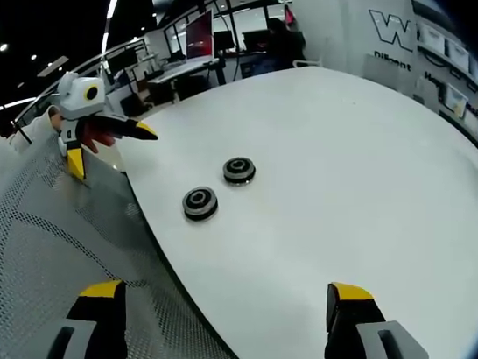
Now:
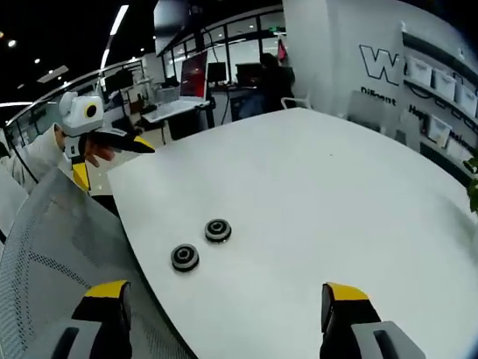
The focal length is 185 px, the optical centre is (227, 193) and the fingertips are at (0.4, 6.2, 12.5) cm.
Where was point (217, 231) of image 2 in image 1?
[238, 170]
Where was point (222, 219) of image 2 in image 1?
[244, 157]
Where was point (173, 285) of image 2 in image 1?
[184, 235]
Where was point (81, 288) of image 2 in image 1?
[72, 247]
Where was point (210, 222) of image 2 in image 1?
[229, 161]
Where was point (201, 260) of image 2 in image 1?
[219, 204]
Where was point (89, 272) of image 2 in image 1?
[83, 230]
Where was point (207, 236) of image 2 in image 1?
[225, 177]
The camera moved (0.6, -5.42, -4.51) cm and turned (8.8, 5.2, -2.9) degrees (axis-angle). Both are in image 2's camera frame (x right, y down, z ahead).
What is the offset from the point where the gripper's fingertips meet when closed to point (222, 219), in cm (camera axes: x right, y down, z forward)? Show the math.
Match in image 1: (244, 157)
Lens distortion: small
With the camera's turn undone = (244, 157) rotated by (-8.8, -5.2, 2.9) degrees = (228, 186)
Disparity in y = 186 - 219 = -33 px
Pixels from centre = 186 - 193 = -7 px
Depth = (focal length × move down - pixels from centre × move ahead) / disparity = (185 × (-5.42) - (-7) × (-4.51)) / (-33) = (-1002.7 - 31.57) / (-33) = -1034.27 / (-33) = 31.3 cm
Right of the camera = (x - centre x) × depth / focal length = (222 - 227) × 31.3 / 185 = -0.8 cm
Down from the camera = (y - centre y) × depth / focal length = (219 - 193) × 31.3 / 185 = 4.4 cm
From the fingertips = (right, down, depth) - fingertips = (-0.8, 4.4, 31.3) - (0.4, 6.2, 12.5) = (-1.2, -1.8, 18.8) cm
Between the fingers? no
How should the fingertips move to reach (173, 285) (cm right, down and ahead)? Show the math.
Match in image 1: (184, 235)
Lens distortion: too large to triangulate
Depth by eye ≈ 23.9 cm
Right of the camera ≈ -7.8 cm
Down from the camera ≈ 13.4 cm
From the fingertips = (right, down, depth) - fingertips = (-7.8, 13.4, 23.9) - (0.4, 6.2, 12.5) = (-8.2, 7.2, 11.4) cm
Between the fingers? no
